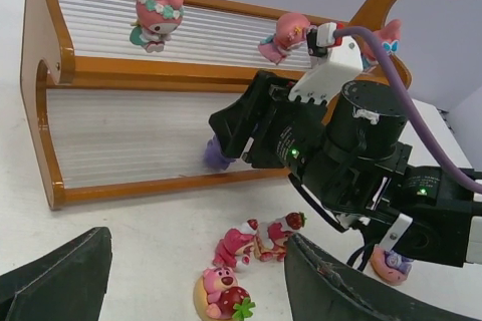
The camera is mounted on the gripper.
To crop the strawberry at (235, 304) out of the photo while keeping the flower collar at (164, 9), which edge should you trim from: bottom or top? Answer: bottom
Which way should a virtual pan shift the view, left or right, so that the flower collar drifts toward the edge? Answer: right
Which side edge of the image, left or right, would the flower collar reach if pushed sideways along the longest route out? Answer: right
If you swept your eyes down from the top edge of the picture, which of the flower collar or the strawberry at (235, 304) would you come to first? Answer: the flower collar
